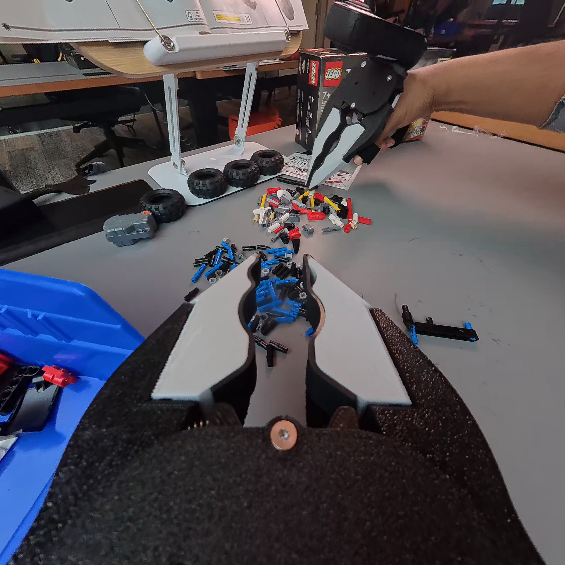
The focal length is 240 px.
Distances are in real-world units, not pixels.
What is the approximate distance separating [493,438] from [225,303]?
197 mm

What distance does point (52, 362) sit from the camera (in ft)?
0.56

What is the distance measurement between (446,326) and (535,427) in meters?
0.08

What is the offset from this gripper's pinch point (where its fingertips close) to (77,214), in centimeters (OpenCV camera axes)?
(-28.0, -7.9, 17.2)

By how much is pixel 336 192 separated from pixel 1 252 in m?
0.43

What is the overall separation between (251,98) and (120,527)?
1.604 feet

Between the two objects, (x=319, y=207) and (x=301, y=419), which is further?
(x=319, y=207)

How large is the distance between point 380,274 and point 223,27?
0.33 metres

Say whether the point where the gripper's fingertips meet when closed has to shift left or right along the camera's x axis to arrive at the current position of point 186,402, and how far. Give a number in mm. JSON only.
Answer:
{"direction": "left", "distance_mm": 25}

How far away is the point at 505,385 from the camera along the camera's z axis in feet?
0.59

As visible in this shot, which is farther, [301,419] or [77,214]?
[77,214]

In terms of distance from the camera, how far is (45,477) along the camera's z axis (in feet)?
0.47

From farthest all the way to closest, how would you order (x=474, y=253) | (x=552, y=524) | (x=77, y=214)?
(x=77, y=214) > (x=474, y=253) > (x=552, y=524)

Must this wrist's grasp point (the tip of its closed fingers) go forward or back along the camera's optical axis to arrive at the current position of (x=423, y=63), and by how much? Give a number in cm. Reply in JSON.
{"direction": "forward", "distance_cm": 26.0}

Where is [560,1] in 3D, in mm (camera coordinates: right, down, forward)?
(2444, -2472, 2087)

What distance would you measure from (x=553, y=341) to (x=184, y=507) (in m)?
0.30

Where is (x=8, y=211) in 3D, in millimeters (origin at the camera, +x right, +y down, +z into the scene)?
(-338, -88, 292)

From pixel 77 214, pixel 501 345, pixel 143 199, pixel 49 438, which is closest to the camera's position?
pixel 49 438

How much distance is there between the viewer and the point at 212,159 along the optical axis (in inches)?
16.45

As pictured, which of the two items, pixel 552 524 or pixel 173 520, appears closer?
pixel 173 520

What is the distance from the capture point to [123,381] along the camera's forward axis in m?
0.07

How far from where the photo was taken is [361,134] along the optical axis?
0.957ft

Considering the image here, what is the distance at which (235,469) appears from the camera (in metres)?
0.05

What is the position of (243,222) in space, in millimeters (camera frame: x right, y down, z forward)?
(-52, -80, 317)

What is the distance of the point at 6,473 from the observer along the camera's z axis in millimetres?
143

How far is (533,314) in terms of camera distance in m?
0.22

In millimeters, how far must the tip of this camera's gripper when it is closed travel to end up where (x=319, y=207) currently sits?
200
